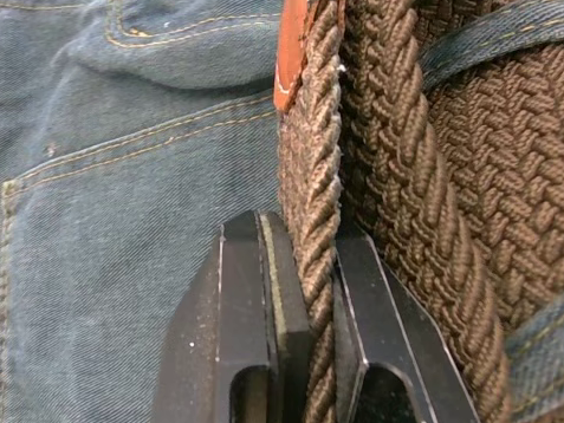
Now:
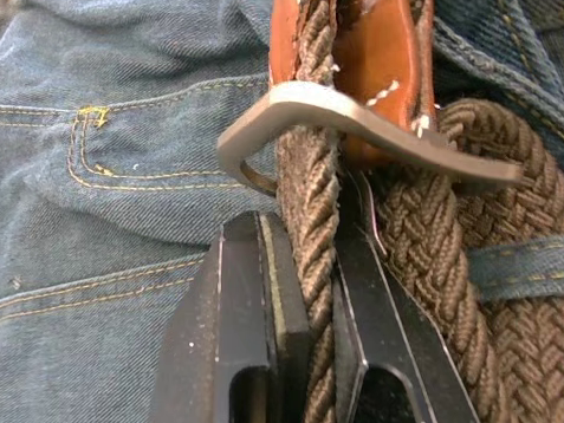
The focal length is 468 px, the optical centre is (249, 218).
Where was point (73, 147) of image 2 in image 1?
[110, 17]
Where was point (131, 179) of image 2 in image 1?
[163, 35]
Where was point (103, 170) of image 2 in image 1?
[138, 33]
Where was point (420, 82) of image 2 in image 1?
moved
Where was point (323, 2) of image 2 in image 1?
moved
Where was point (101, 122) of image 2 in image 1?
out of view
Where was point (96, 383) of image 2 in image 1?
[126, 227]
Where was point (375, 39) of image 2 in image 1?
out of view
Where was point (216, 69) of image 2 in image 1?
out of view
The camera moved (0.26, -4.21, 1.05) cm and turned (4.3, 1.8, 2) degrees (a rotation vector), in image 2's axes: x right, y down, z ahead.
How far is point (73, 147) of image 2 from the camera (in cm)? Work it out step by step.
Same point in image 1: (110, 17)
Lens distortion: small
Without the rotation = (110, 17) rotated by (-4.3, -1.8, -2) degrees = (92, 61)
Parallax in y = 61 − 147 = -86 px
Pixels from centre = 61 − 218 = -157 px
Depth = (focal length × move down − pixels from centre × move ahead) ÷ parallax = (468 × (-4.21) − (-157) × 1.05) ÷ (-86) = (-1970.28 − (-164.85)) ÷ (-86) = -1805.43 ÷ (-86) = 21.0 cm
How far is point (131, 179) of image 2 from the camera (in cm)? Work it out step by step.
Same point in image 1: (163, 35)
Lens distortion: small
Without the rotation = (163, 35) rotated by (-4.3, -1.8, -2) degrees = (144, 77)
Parallax in y = 77 − 179 = -102 px
Pixels from centre = 77 − 218 = -141 px
Depth = (focal length × move down − pixels from centre × move ahead) ÷ parallax = (468 × (-4.21) − (-141) × 1.05) ÷ (-102) = (-1970.28 − (-148.05)) ÷ (-102) = -1822.23 ÷ (-102) = 17.9 cm
